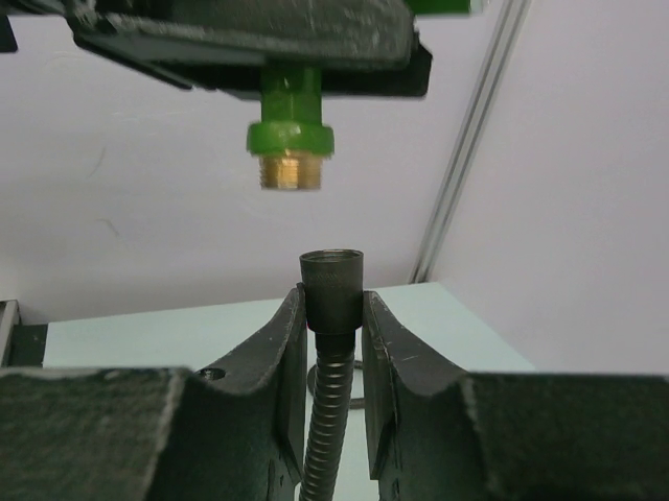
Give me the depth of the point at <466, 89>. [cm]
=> 73.6 centimeters
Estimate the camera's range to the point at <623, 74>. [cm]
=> 54.9 centimeters
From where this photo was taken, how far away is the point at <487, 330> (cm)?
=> 75.9 centimeters
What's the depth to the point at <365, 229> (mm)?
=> 792 millimeters
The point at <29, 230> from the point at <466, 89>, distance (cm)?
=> 72.1 centimeters
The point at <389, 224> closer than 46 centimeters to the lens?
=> No
